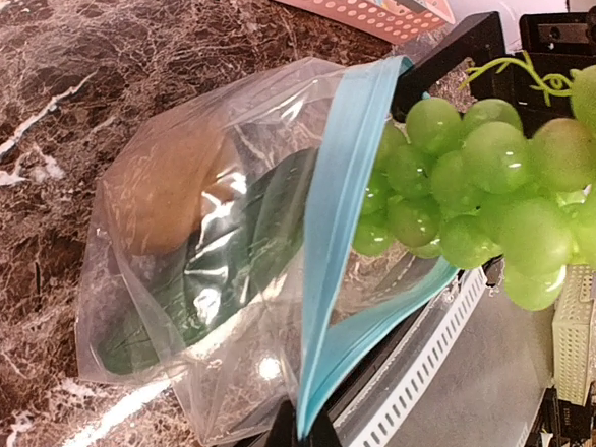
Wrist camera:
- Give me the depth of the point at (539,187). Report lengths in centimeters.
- around 7.0 cm
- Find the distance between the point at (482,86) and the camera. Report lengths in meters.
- around 0.141 m
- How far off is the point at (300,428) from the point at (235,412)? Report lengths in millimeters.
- around 148 mm
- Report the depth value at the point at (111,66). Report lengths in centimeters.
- around 18.9 cm
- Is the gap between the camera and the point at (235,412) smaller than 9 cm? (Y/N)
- N
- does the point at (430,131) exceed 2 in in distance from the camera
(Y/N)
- Y
